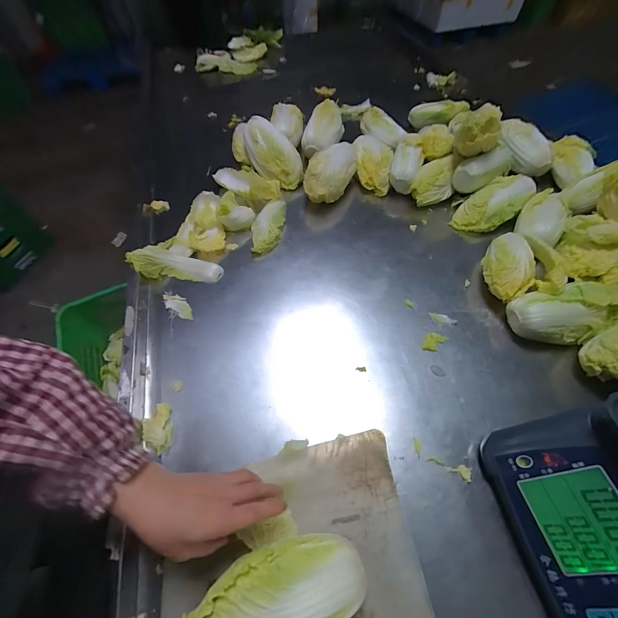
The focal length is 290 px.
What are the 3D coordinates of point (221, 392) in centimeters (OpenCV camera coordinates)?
(-14.3, 13.6, 47.1)

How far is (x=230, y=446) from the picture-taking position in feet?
1.383

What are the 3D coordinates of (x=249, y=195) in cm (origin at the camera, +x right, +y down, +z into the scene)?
(-14.4, -27.3, 70.0)

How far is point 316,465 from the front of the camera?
15.38 inches

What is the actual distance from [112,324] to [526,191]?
5.274 feet

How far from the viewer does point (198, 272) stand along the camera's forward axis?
0.592 metres

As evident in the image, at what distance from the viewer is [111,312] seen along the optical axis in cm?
134.3

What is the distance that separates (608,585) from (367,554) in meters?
0.236

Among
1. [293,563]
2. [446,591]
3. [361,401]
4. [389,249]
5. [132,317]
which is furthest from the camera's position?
[389,249]

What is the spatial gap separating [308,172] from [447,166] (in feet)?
1.086

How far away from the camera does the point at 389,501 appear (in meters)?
0.379

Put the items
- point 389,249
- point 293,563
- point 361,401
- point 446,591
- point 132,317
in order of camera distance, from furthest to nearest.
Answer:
point 389,249 > point 132,317 > point 361,401 > point 446,591 > point 293,563

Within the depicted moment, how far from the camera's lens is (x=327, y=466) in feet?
1.286

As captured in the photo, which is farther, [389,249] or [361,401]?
[389,249]

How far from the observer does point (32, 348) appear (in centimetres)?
28.0

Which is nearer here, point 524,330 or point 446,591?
point 446,591

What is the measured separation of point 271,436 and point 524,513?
0.328 m

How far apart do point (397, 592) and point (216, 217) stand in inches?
26.89

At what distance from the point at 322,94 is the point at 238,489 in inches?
49.99

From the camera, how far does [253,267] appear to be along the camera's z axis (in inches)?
24.32

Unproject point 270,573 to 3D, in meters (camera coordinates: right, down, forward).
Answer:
(-0.039, 0.268, 0.294)

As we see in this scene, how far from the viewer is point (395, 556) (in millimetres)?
351

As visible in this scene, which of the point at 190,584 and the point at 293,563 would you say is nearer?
the point at 293,563
